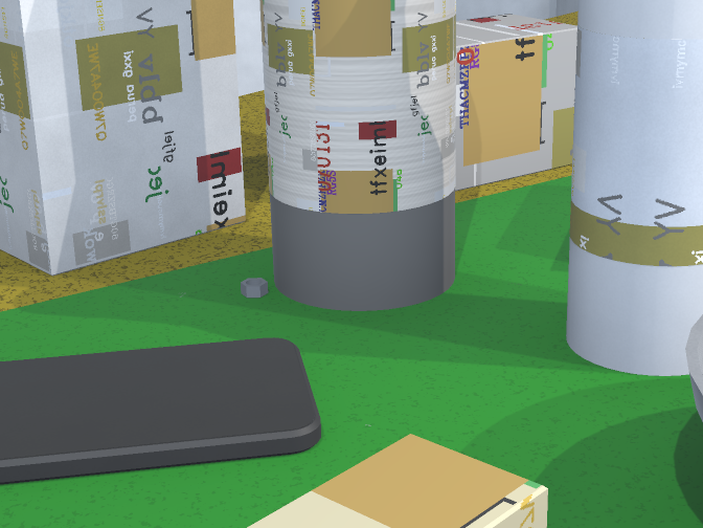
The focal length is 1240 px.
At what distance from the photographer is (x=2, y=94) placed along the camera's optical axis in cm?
52.3

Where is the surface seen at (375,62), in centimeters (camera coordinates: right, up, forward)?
(0.9, 7.4, 45.2)

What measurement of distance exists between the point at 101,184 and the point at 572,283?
0.21 metres

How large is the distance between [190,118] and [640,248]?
23.3cm

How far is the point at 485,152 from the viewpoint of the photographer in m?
0.64

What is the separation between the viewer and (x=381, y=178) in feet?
1.53

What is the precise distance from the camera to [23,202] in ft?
1.75

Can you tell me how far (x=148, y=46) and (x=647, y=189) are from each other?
0.778 ft

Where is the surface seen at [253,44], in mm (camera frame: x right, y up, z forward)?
(-141, 315, 1778)

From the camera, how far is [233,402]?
0.40m

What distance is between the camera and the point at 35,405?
396 millimetres

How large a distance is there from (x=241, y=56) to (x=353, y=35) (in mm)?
1361

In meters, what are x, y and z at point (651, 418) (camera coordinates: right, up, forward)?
(0.096, -0.049, 0.395)

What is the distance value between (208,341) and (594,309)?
14.2cm

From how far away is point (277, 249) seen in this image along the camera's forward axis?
0.50 metres

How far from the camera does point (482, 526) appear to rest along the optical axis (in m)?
0.27

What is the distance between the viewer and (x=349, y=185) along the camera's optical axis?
468 mm
